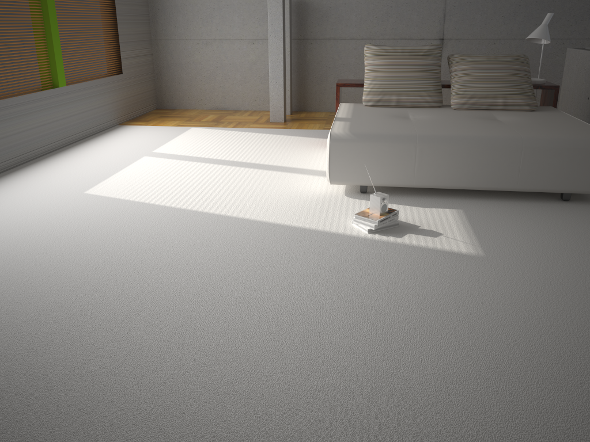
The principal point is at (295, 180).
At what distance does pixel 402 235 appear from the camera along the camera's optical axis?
11.0 feet

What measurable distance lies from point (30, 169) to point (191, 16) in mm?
3876

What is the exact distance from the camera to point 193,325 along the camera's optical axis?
237cm

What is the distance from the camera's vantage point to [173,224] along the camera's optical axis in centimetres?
356

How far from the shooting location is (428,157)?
392 cm

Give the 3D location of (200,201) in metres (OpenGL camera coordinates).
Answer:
(-0.75, -0.16, -4.01)

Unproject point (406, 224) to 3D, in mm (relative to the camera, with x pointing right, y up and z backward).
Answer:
(774, -305, -3535)

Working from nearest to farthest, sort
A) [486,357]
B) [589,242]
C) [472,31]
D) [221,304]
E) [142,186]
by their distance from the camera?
[486,357]
[221,304]
[589,242]
[142,186]
[472,31]

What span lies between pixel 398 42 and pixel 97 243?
18.4 feet

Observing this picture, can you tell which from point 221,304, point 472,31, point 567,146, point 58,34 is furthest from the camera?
point 472,31

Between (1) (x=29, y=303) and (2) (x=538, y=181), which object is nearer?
(1) (x=29, y=303)

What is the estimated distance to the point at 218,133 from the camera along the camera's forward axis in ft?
21.1

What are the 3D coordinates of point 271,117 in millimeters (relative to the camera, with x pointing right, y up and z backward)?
(-326, 876, -7119)

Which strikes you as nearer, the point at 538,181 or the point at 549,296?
the point at 549,296

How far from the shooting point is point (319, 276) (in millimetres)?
2818

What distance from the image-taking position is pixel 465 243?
127 inches

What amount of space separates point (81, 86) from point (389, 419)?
5528mm

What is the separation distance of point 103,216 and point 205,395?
2.14 meters

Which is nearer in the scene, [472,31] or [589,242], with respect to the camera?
[589,242]

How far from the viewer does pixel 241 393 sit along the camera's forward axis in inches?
76.2

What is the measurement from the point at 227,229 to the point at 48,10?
3622 millimetres

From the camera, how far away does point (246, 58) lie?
7.87m

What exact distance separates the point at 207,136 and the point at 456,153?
3.36 metres
